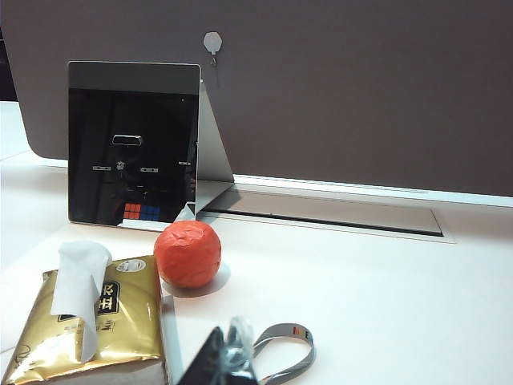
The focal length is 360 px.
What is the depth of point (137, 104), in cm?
50.6
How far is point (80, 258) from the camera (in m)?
0.287
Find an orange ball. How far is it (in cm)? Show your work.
Location: (187, 246)
Edge pixels: (187, 220), (187, 287)
Apparent size = 287 - 220 = 67 px
Real size ~ 6.9 cm
Depth = focal length * real size / apparent size = 360 * 6.9 / 67 = 37.1 cm
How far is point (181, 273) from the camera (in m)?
0.371
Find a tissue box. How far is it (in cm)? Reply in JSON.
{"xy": [129, 356], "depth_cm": 23.7}
